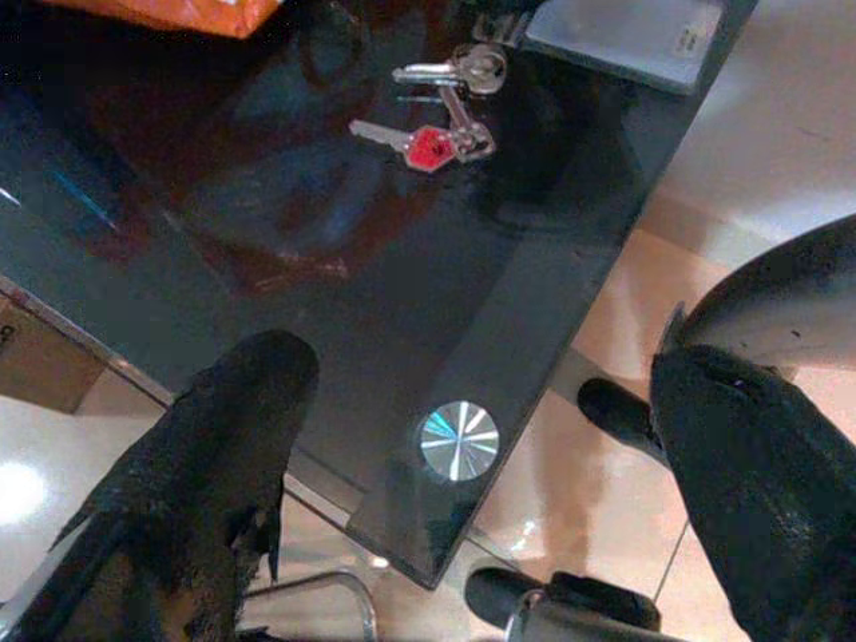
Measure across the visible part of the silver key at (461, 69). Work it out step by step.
True size ≈ 5.2 cm
Edge pixels: (393, 69), (506, 69)
Apparent size = 506 − 393 = 113 px
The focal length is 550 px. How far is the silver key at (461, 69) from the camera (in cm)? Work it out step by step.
Depth = focal length × true size ÷ apparent size = 550 × 5.2 ÷ 113 = 25.3 cm
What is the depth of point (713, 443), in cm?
8.0
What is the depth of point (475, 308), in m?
0.221
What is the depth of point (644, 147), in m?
0.237
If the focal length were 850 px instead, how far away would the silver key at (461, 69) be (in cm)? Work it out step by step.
Depth = focal length × true size ÷ apparent size = 850 × 5.2 ÷ 113 = 39.1 cm
